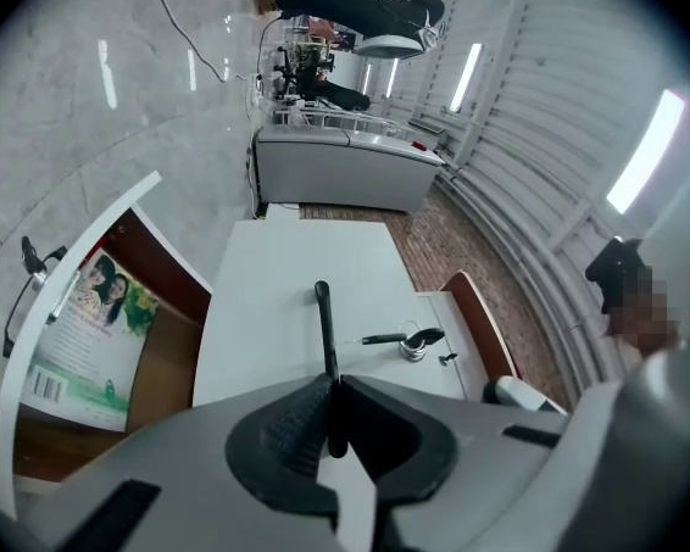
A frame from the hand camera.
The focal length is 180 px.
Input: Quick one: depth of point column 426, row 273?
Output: 1.3 m
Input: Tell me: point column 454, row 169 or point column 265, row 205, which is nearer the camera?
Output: Point column 265, row 205
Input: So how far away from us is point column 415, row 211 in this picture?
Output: 1.7 m
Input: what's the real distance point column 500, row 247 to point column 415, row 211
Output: 1.2 m
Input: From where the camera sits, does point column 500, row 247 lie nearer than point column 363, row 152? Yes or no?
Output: No
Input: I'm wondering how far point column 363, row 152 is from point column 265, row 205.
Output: 0.9 m
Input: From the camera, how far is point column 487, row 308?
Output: 0.3 m
